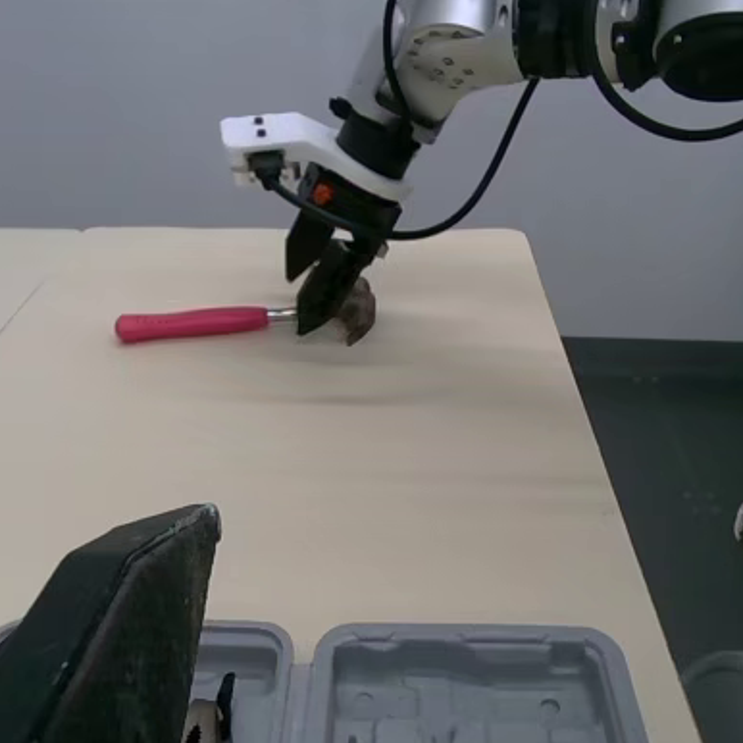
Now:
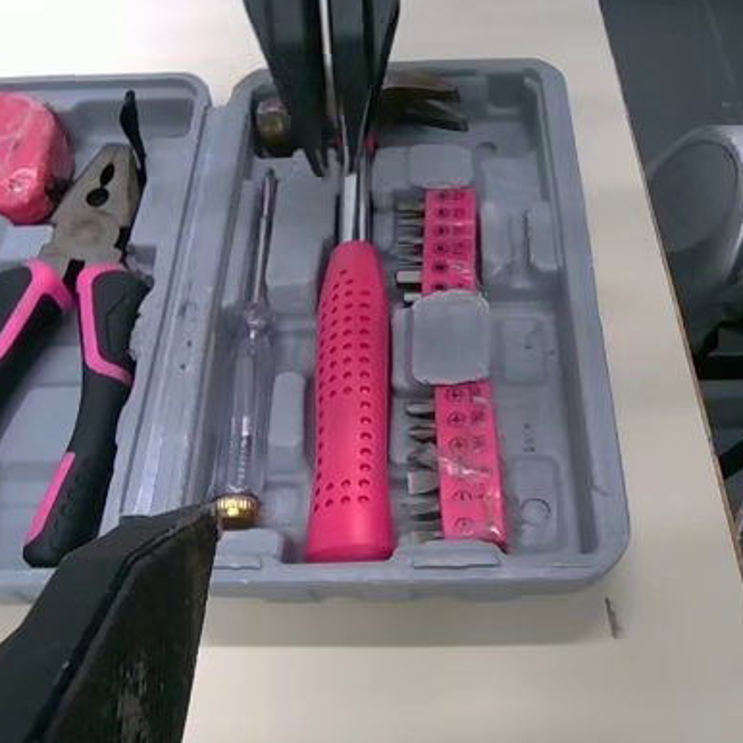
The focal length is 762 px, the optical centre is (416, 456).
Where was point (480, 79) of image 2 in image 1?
[545, 647]
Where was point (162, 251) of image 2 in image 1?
out of view
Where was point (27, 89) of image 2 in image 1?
hidden
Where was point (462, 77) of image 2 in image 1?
[529, 645]
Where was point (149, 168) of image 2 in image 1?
[234, 733]
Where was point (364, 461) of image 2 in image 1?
out of view
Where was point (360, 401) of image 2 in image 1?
out of view
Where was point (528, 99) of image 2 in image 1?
[589, 665]
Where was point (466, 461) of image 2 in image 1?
out of view
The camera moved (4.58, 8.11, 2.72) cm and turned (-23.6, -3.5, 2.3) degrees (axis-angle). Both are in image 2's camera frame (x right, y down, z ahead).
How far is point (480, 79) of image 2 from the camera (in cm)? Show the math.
Match in image 1: (545, 647)
Lens distortion: small
Without the rotation = (545, 647) rotated by (23.6, 3.5, -2.3) degrees = (593, 322)
Shift in y = 322 - 79 = 243 px
Pixels from centre = 322 - 456 = -134 px
Depth = (focal length * move down - pixels from centre * move ahead) / shift = (762 * 8.11 - (-134) * 2.72) / 243 = (6179.82 - (-364.48)) / 243 = 6544.3 / 243 = 26.9 cm
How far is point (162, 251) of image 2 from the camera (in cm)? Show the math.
Match in image 1: out of view, so can't triangulate
Depth by eye ≈ 23.4 cm
